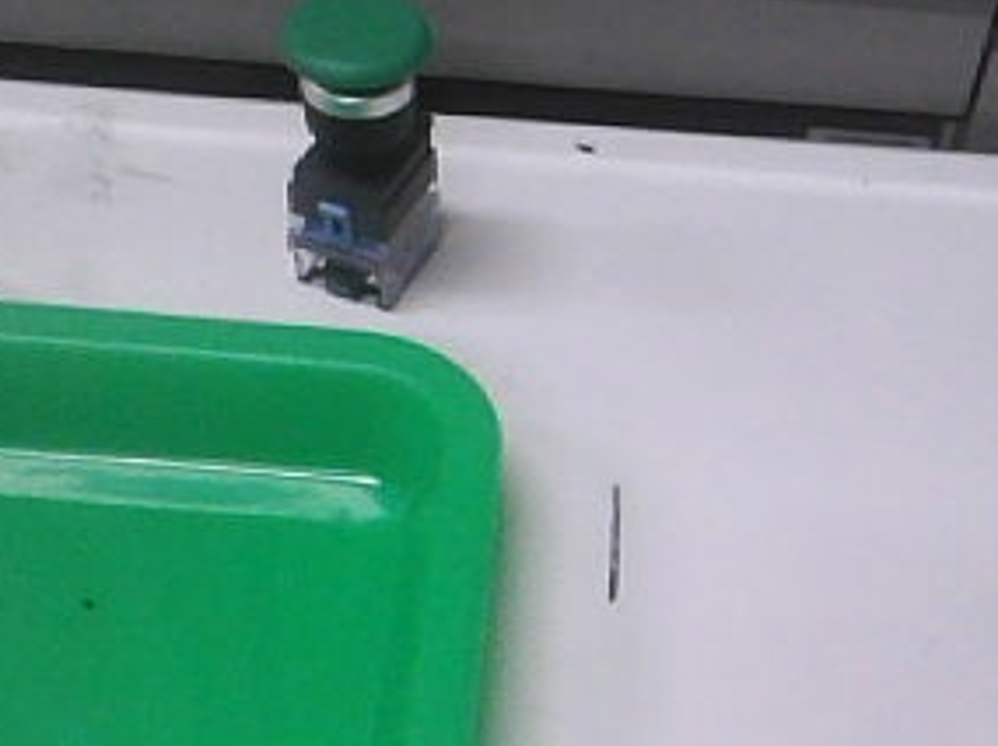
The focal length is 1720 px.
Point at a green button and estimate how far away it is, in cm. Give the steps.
Pixel: (355, 40)
Opposite edges: (285, 38), (432, 38)
Apparent span = 432 − 285 = 147 px
True span ≈ 3.6 cm
Distance from the camera = focal length × true span / apparent span = 1720 × 3.6 / 147 = 42.1 cm
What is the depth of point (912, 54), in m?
0.513
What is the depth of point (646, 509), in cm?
43.6
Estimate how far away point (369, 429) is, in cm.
42.3
